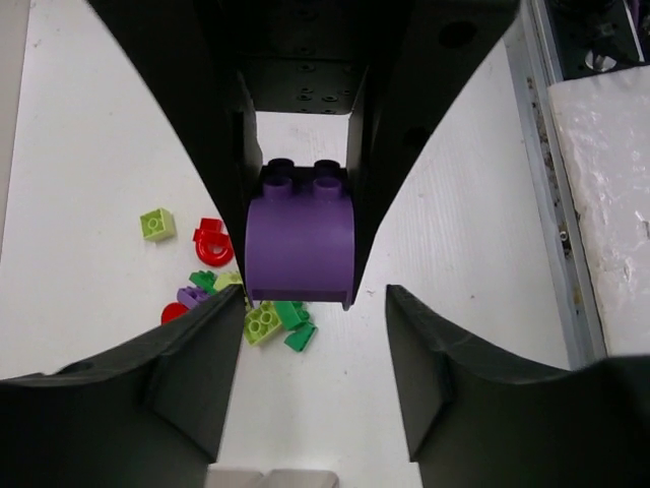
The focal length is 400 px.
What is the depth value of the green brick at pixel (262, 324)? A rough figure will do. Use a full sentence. Seen from the camera, the green brick at pixel (262, 324) lies at a depth of 17 inches.
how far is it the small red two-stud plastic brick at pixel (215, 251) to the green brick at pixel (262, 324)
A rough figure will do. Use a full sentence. The 3D distance between the small red two-stud plastic brick at pixel (215, 251) and the green brick at pixel (262, 324) comes to 4 inches.
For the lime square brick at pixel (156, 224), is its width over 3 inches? no
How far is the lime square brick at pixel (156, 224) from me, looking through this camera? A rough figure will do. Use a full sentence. From the look of it, the lime square brick at pixel (156, 224) is 19 inches from the camera.
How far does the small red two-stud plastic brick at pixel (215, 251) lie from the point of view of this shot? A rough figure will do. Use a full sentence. The small red two-stud plastic brick at pixel (215, 251) has a depth from the camera of 19 inches.
